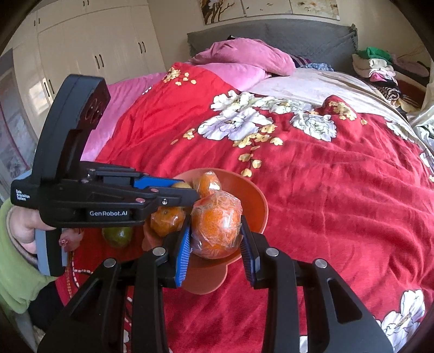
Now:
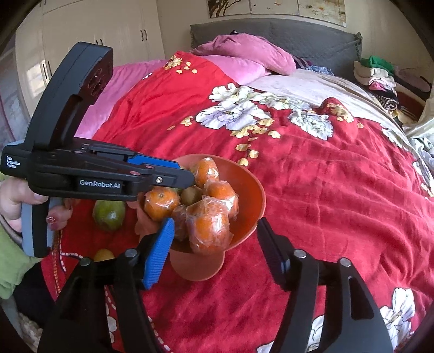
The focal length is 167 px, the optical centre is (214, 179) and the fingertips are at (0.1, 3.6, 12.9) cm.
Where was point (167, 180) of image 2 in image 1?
[172, 201]
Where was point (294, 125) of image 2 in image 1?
[296, 129]
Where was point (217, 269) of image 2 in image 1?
[221, 283]
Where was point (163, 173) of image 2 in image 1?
[168, 194]
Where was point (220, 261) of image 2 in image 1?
[223, 275]
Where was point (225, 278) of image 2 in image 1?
[230, 291]
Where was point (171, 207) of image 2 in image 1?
[176, 223]
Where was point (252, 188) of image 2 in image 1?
[254, 198]
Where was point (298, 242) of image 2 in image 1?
[302, 253]
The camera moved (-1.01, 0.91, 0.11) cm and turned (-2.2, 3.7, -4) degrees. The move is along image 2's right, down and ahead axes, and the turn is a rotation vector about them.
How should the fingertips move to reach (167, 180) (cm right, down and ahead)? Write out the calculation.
Same point in image 1: (172, 201)
Lens distortion: small
Corrected for the turn = (172, 201) rotated by (2.2, -3.7, 4) degrees = (159, 191)
Shift in y = 191 - 180 = 11 px
Pixels from centre = 191 - 179 = 12 px
Depth = (focal length * move down - pixels from centre * move ahead) / shift = (167 * 0.91 - 12 * 0.11) / 11 = (151.97 - 1.32) / 11 = 150.65 / 11 = 13.7 cm
Right of the camera ≈ -4.0 cm
Down from the camera ≈ 0.2 cm
From the fingertips = (right, down, depth) - fingertips = (-4.0, 0.2, 13.7) - (0.1, 3.6, 12.9) = (-4.1, -3.4, 0.8) cm
Between the fingers? no
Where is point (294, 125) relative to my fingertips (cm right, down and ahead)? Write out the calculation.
Same point in image 1: (296, 129)
Lens distortion: too large to triangulate
Depth by eye ≈ 27.9 cm
Right of the camera ≈ 15.1 cm
Down from the camera ≈ -10.2 cm
From the fingertips = (right, down, depth) - fingertips = (15.1, -10.2, 27.9) - (0.1, 3.6, 12.9) = (15.0, -13.8, 15.0) cm
Between the fingers? no
